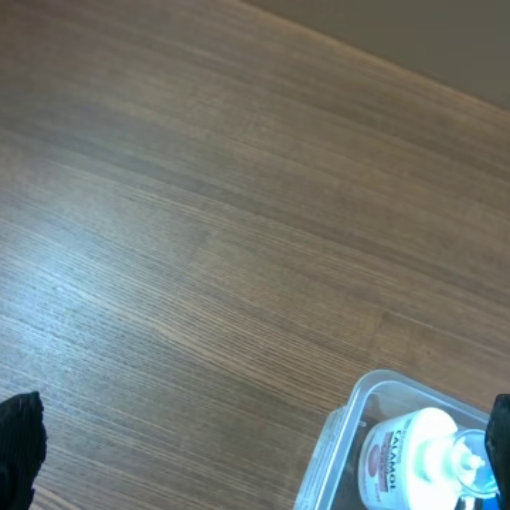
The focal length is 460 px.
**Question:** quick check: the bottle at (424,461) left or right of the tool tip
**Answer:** right

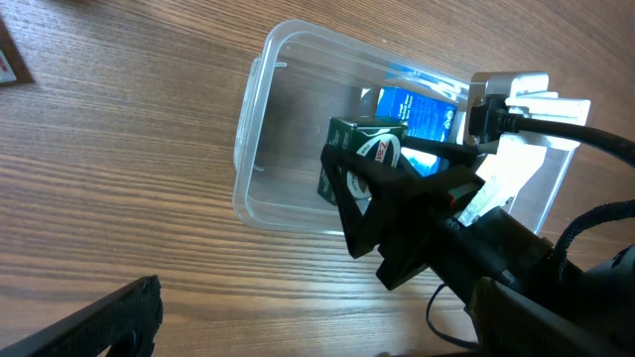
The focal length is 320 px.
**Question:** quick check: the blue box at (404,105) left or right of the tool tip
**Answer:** right

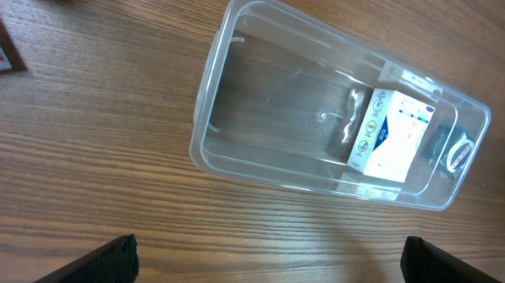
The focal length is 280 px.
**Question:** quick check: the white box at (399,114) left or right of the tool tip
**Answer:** right

